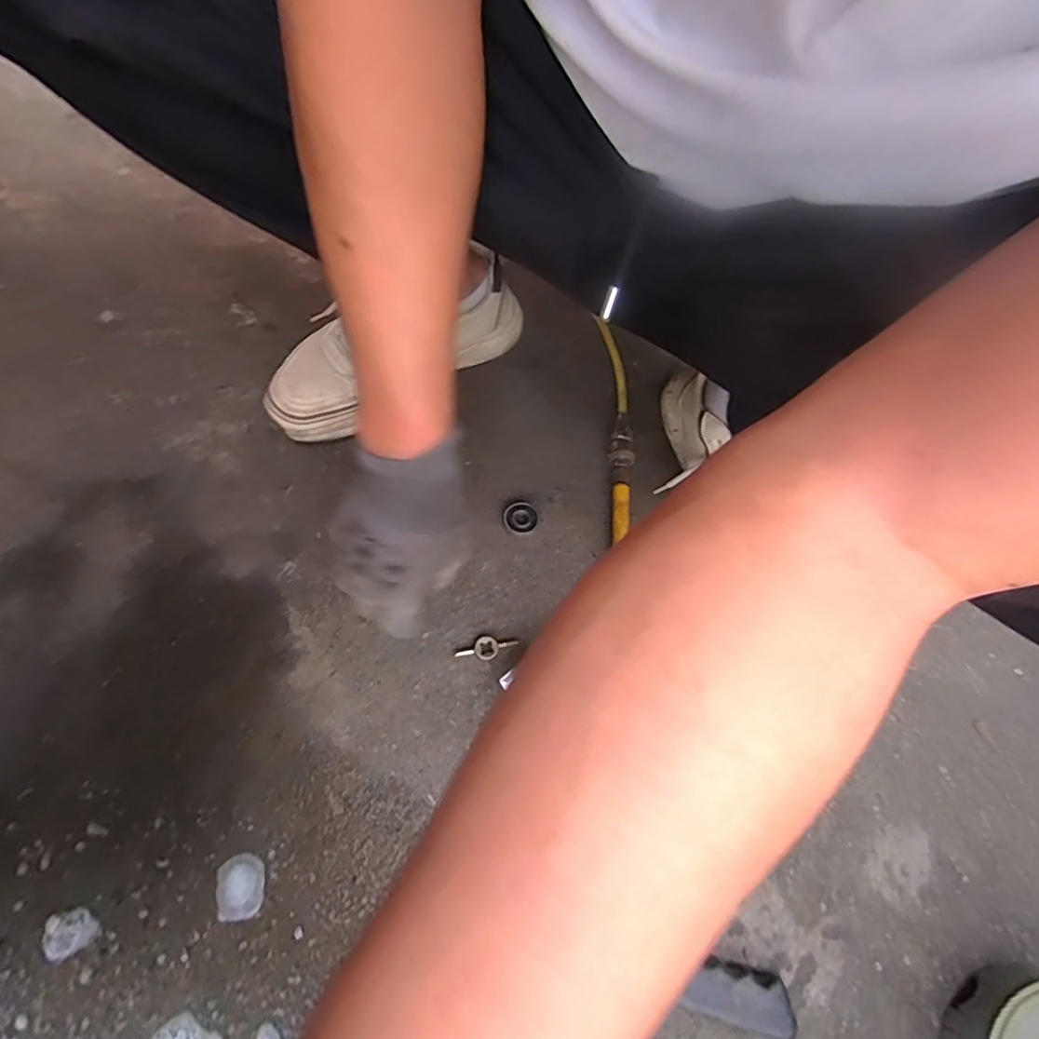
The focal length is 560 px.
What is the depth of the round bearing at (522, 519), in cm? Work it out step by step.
Endpoints: (501, 517), (539, 517)
True size ≈ 3.4 cm
Apparent size = 539 − 501 = 38 px
Distance from the camera = focal length × true size ÷ apparent size = 560 × 3.4 ÷ 38 = 50.1 cm
